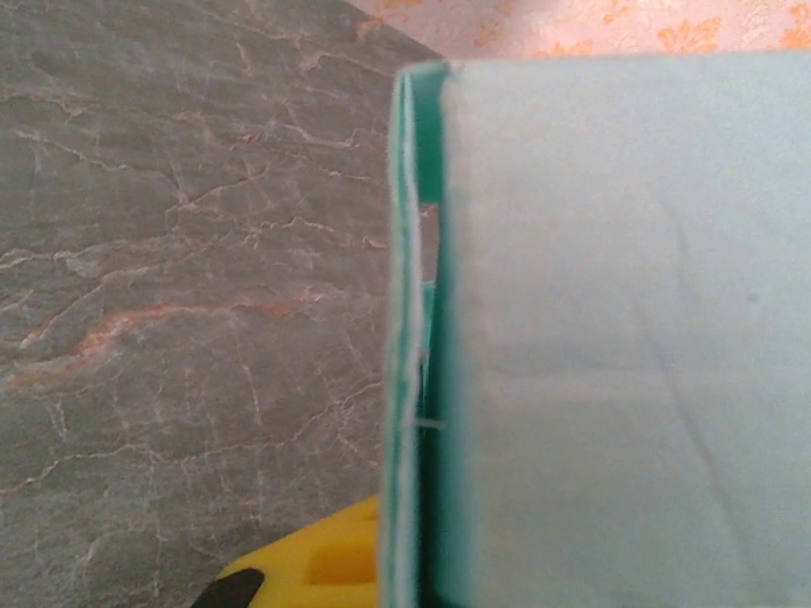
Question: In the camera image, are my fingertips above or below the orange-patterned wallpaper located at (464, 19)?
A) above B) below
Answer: B)

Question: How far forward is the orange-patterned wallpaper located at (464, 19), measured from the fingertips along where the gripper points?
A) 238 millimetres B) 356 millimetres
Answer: B)

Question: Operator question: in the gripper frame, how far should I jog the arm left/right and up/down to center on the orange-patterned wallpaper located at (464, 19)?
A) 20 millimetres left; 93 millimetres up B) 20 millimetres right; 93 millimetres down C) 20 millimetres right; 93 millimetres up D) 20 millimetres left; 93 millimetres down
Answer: C)

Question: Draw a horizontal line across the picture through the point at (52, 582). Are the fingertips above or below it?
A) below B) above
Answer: B)

